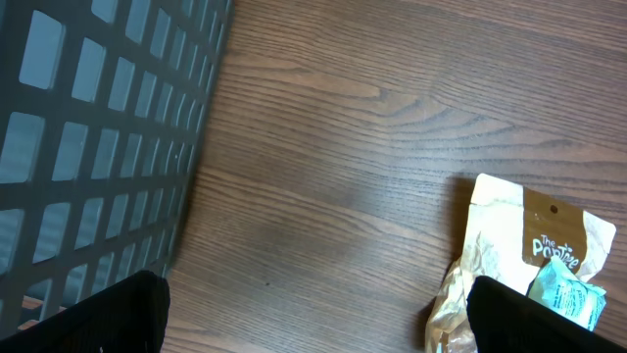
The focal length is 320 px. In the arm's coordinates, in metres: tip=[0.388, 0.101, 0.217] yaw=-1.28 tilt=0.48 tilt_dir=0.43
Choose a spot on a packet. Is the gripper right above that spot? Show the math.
Packet: at (571, 297)
Going straight down, the gripper lands at: (328, 215)
Error right in the image: about 0.186 m
Error up in the image: about -0.052 m
Image right, in the arm's axes = (cos(yaw), sin(yaw)) = (cos(-1.28), sin(-1.28)) = (0.287, -0.958)
Image up, in the arm's axes = (-sin(yaw), cos(yaw)) = (0.958, 0.287)
Move = error right * image right + error up * image up = 0.186 * (0.287, -0.958) + (-0.052) * (0.958, 0.287) = (0.004, -0.193) m
Goal = tip + move = (0.388, 0.101) + (0.004, -0.193) = (0.392, -0.092) m
Distance to move = sqrt(0.004^2 + (-0.193)^2) = 0.193 m
Lined up (within 0.02 m)? 0.193 >= 0.02, so no
